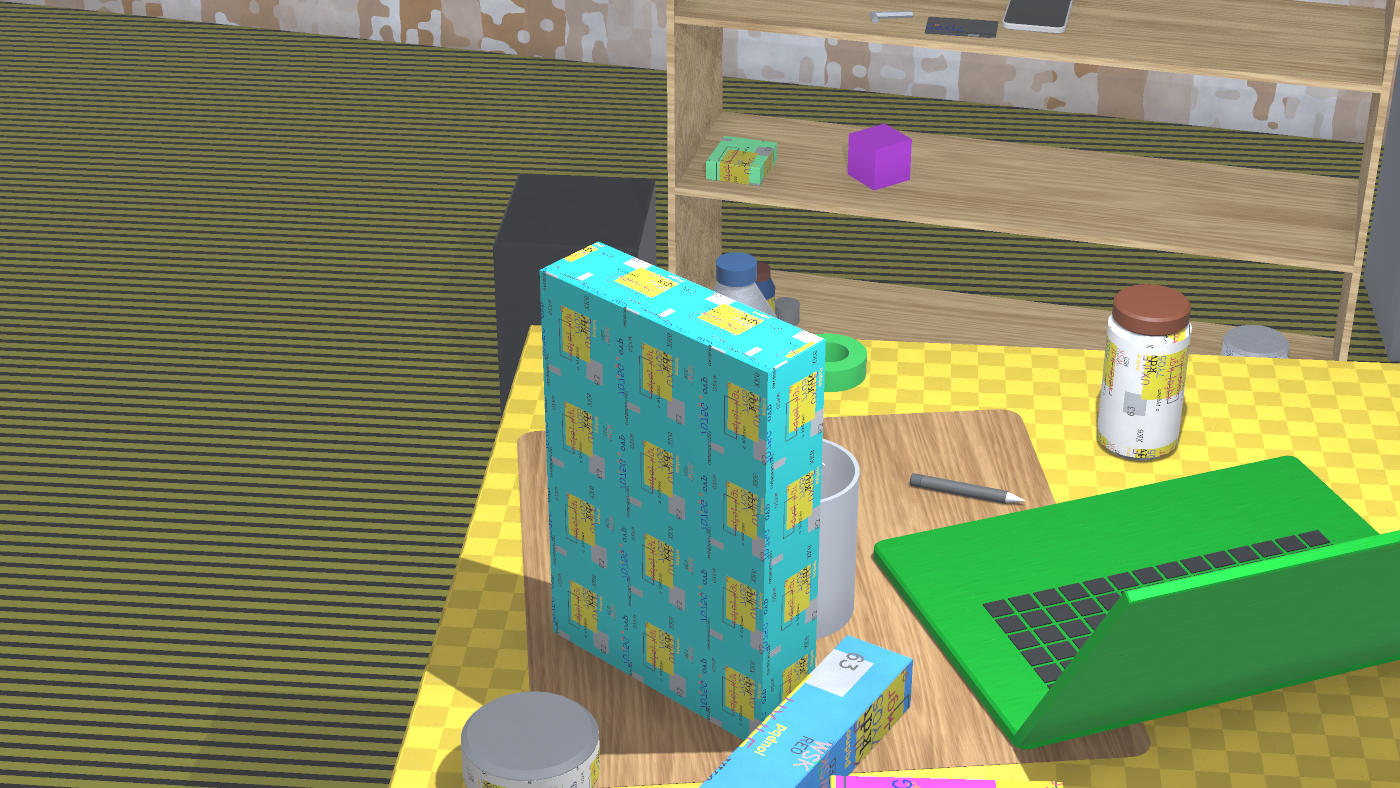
What distance separates the box near (682,483) from the camera in m? Leave out the unit.
Answer:
1.47
What distance separates the laptop near (1163,635) from the camera in m? Leave out the unit.
Answer:
1.40
What distance separates the jar near (1144,372) from the camera in m? Leave out the unit.
Answer:
1.77
What distance separates the surface at (1249,611) from the camera in m? Leave out the unit.
Answer:
1.41
What distance separates the can near (530,743) from the camera in m? Leave out the unit.
Answer:
1.47
What distance separates the surface at (753,690) from the camera in m? Leave out the unit.
Answer:
1.50
From the camera, how far is the surface at (761,489) in m? Leave out the unit.
Answer:
1.42
